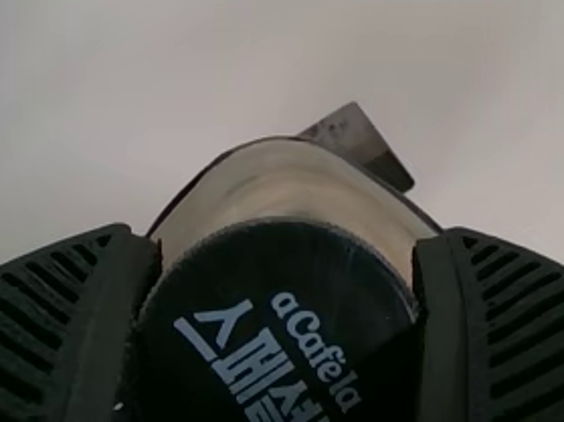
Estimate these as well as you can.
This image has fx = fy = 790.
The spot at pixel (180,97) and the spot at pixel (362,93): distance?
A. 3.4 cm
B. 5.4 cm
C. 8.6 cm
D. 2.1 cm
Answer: C
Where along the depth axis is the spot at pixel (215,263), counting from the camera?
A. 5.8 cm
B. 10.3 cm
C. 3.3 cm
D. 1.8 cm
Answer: B
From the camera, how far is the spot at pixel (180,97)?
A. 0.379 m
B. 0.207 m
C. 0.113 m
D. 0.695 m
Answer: A
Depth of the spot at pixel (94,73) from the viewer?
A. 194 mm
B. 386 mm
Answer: B
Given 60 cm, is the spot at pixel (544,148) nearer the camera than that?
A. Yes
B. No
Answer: A
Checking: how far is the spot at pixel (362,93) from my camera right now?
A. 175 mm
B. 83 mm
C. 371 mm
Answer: C
